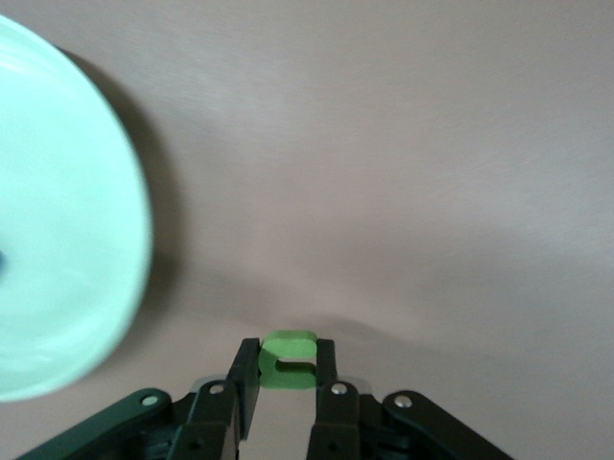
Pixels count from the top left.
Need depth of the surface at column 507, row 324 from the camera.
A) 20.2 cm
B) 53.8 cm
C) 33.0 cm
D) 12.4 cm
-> A
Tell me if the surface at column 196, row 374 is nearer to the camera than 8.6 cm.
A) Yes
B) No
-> B
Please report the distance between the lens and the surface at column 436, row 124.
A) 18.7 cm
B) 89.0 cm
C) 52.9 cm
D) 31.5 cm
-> A
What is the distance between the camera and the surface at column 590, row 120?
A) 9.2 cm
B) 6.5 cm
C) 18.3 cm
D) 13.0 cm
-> C
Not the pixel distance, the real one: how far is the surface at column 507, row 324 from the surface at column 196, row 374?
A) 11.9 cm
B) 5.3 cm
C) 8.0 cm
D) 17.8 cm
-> D
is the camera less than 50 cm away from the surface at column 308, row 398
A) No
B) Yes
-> B
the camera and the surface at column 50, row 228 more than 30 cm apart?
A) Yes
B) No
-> B
